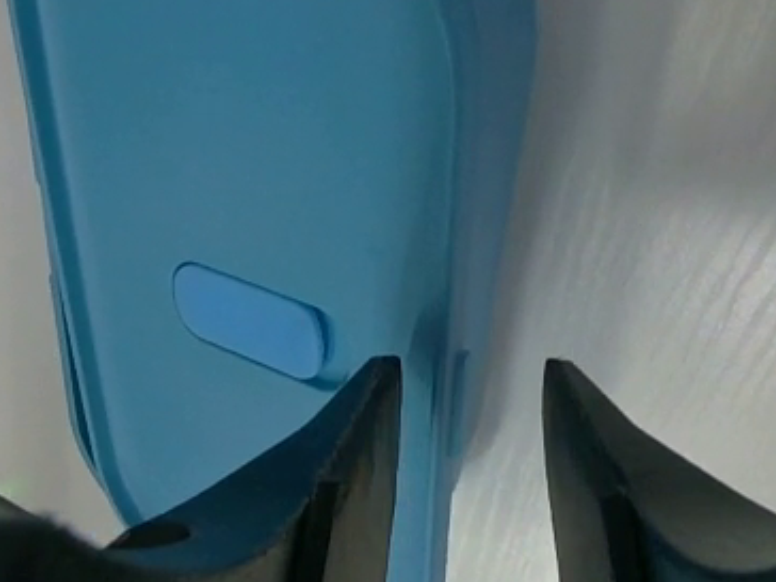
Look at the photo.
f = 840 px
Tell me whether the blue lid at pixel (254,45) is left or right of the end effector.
left
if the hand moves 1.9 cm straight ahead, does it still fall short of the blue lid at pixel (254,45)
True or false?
true
